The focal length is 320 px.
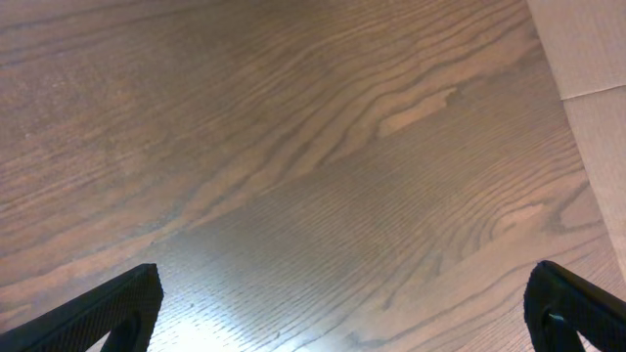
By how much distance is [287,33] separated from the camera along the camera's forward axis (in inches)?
13.04

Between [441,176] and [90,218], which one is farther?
[441,176]

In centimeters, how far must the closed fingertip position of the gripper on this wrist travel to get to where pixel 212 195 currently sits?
23.7

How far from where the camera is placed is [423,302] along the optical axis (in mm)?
371

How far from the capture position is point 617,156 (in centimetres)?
40.1

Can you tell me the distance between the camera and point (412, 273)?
36.8 centimetres

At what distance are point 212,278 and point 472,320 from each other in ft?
1.04

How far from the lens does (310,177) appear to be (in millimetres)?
337

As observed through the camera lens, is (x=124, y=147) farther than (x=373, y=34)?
No

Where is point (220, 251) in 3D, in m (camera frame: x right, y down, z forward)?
(-0.088, 0.076, 0.313)

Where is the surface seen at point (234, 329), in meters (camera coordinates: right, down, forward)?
(-0.076, 0.154, 0.315)

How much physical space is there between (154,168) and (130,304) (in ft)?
0.79

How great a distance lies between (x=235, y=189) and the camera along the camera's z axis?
1.039ft

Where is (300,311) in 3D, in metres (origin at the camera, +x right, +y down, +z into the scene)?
(-0.010, 0.144, 0.333)

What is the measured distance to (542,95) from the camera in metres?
0.42

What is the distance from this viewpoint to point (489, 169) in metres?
0.40

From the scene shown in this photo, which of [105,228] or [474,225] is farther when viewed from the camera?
[474,225]

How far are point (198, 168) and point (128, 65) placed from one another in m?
0.11

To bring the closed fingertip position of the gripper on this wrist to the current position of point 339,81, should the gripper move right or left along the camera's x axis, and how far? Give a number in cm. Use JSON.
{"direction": "right", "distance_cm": 3.3}

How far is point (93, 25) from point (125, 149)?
0.376 ft

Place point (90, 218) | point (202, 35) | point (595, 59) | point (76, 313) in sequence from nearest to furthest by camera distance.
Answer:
1. point (76, 313)
2. point (90, 218)
3. point (202, 35)
4. point (595, 59)

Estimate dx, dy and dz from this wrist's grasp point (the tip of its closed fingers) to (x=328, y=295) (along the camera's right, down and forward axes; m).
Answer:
(0.020, 0.095, 0.246)

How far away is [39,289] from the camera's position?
0.897 feet

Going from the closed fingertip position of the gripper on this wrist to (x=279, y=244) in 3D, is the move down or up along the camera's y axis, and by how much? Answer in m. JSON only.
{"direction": "down", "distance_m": 0.038}

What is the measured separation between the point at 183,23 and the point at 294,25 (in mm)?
111

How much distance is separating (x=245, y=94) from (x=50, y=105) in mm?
169

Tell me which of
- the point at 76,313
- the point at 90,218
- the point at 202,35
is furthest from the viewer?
the point at 202,35
